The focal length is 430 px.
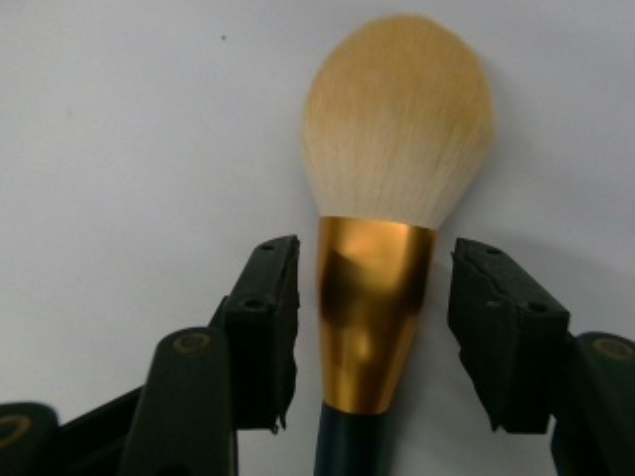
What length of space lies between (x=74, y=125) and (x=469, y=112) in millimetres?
125

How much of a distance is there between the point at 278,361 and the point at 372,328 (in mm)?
25

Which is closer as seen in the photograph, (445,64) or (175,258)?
(445,64)

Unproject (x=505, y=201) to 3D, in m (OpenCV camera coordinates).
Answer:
(0.054, -0.010, 0.121)

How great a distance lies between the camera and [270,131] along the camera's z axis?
0.436 ft

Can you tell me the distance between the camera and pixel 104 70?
0.470 feet

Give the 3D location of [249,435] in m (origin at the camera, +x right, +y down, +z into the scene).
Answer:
(-0.020, 0.058, 0.127)

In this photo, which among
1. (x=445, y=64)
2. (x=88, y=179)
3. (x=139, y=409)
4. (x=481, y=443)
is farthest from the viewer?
(x=88, y=179)

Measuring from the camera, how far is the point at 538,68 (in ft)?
0.401

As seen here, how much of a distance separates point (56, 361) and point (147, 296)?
0.037 m

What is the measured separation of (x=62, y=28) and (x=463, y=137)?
0.139 metres

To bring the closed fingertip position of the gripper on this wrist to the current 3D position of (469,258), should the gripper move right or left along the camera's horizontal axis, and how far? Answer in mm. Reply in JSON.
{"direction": "right", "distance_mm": 17}

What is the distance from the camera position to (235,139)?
134 millimetres

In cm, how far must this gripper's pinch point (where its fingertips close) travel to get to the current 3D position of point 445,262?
2.2

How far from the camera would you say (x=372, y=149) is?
87 millimetres

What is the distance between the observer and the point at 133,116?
140 millimetres

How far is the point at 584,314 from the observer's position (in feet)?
0.378

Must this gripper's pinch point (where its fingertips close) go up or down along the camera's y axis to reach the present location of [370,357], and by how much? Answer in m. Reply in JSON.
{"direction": "down", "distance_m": 0.019}

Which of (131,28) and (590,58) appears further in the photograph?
(131,28)

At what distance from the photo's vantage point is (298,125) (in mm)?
132

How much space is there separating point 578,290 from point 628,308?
14mm

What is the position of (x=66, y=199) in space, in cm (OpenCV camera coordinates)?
(-8.1, -1.3, 14.2)

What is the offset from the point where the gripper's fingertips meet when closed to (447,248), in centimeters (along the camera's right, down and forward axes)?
(2.4, -0.3, 0.8)

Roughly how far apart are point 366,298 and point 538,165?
7.0 cm

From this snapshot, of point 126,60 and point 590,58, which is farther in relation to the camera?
point 126,60

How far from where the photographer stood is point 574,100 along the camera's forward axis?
120 millimetres

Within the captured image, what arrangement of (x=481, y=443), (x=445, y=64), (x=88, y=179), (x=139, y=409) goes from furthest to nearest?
(x=88, y=179) > (x=481, y=443) > (x=445, y=64) > (x=139, y=409)
